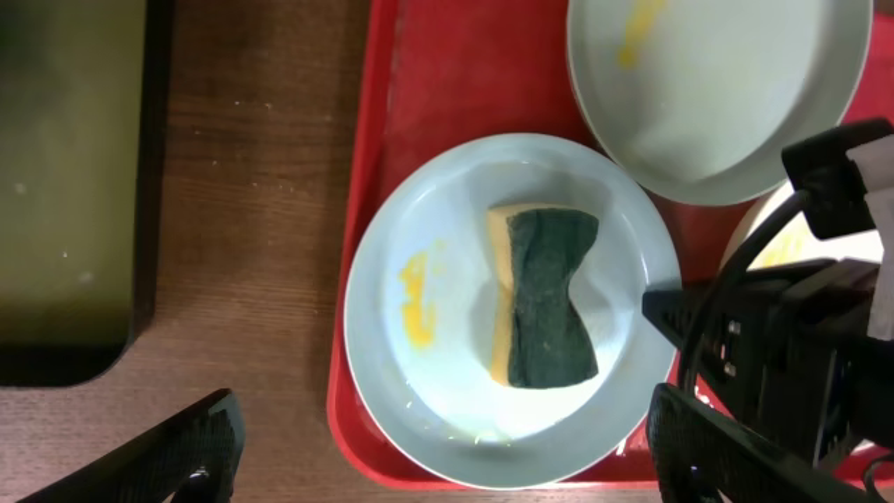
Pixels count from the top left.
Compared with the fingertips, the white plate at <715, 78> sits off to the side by 16.3 centimetres right.
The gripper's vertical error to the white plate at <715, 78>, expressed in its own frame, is 4.7 centimetres up.
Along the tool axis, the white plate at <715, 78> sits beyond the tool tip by 22.1 centimetres.
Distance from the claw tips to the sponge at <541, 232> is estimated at 14.0 centimetres.
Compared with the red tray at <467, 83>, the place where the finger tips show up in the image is lower.
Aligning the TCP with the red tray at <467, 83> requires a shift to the right.
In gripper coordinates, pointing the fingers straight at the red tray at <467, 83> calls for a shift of 1.1 centimetres right and 4.7 centimetres up.
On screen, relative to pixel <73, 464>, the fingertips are higher.
